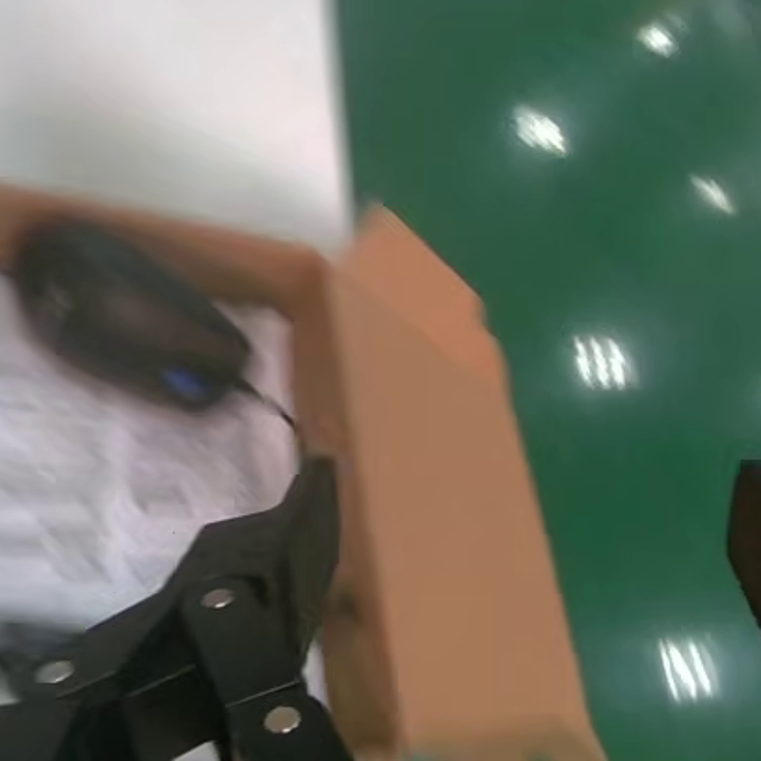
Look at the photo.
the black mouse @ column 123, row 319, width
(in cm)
around 5.4 cm

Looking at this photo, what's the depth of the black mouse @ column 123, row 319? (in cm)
around 31.7 cm

